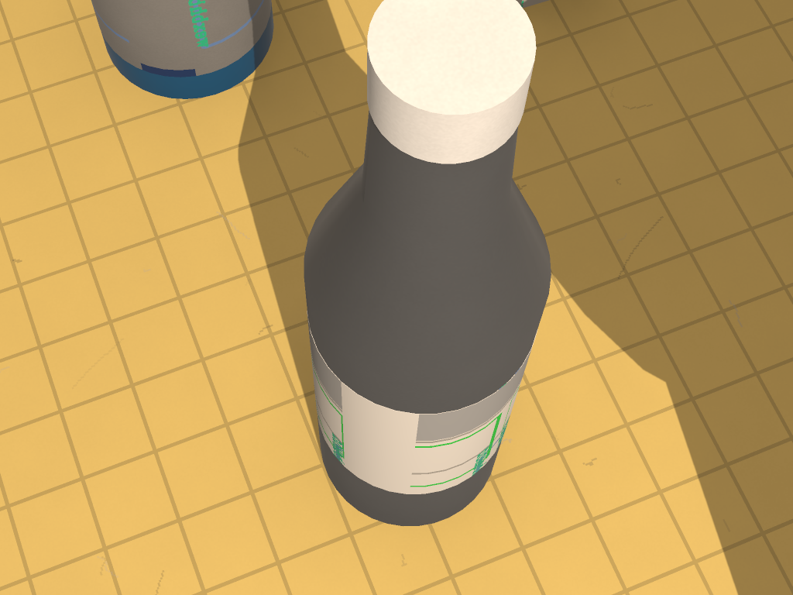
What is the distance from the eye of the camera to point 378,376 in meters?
0.309

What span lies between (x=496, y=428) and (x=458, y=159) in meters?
0.143

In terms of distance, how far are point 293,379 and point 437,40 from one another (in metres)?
0.235

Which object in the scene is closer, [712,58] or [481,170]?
[481,170]

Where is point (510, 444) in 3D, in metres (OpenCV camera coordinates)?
(0.039, 0.050, 0.444)

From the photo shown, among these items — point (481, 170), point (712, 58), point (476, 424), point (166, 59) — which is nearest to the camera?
point (481, 170)

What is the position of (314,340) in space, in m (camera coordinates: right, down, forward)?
(-0.021, 0.011, 0.333)

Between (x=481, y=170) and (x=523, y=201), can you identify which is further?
(x=523, y=201)

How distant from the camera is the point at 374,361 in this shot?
30.4 cm

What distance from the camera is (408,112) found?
0.752 ft

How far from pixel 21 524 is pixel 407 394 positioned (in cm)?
17.7

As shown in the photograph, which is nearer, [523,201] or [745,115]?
[523,201]

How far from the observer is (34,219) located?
47.3cm

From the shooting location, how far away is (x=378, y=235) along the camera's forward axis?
0.912ft

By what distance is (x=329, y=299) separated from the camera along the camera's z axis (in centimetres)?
30.3

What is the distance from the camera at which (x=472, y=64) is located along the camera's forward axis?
0.230m

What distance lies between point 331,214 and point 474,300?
40mm

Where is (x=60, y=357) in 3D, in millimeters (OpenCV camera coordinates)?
(-116, 21, 452)

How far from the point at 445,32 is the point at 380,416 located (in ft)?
0.420

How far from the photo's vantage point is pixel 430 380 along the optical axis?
12.00 inches

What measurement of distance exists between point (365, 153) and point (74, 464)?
8.56 inches

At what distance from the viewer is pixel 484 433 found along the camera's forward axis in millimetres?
359

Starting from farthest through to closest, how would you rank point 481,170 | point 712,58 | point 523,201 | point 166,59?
point 712,58 → point 166,59 → point 523,201 → point 481,170
